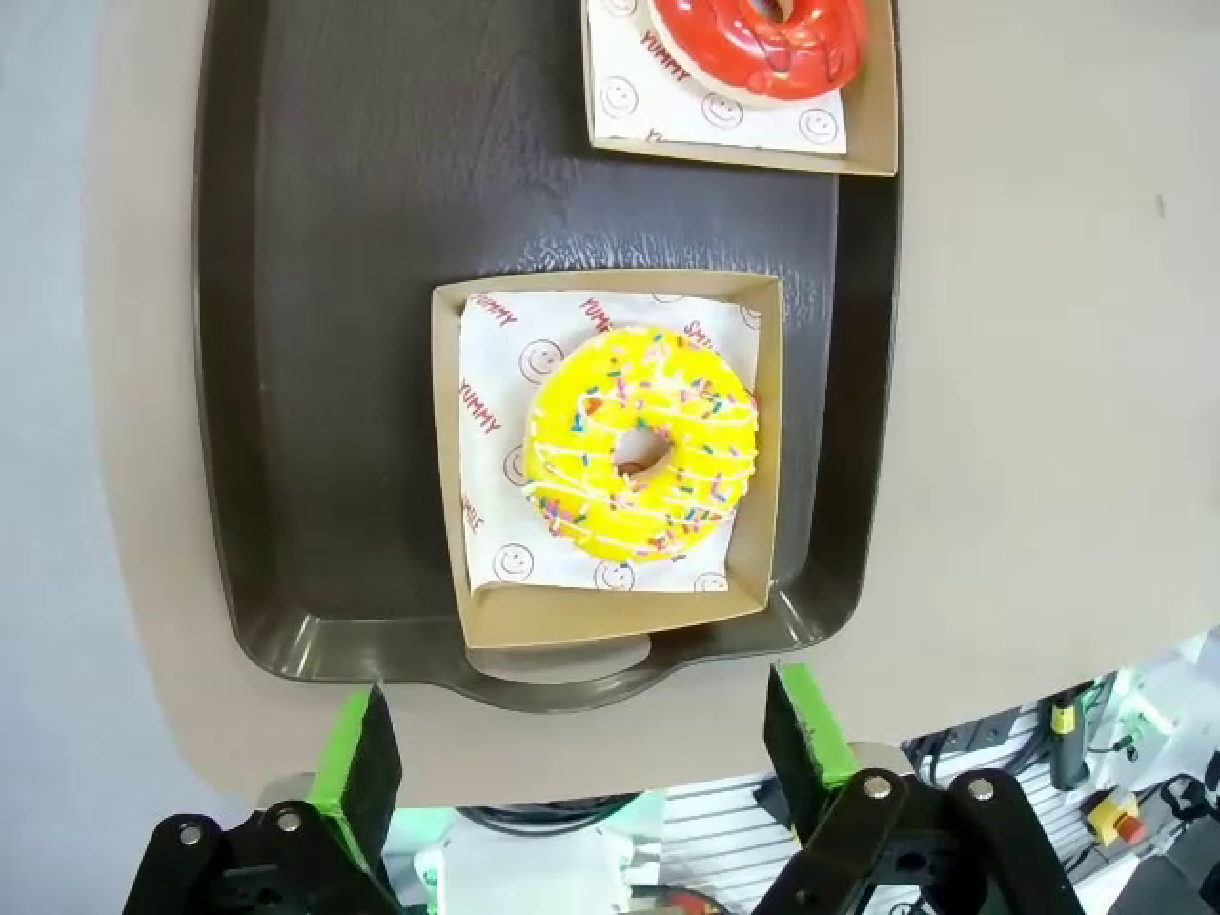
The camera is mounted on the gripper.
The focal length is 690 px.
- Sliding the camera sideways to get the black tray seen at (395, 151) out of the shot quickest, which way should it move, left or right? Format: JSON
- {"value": "right"}
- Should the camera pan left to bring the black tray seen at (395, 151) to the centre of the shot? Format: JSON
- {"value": "yes"}
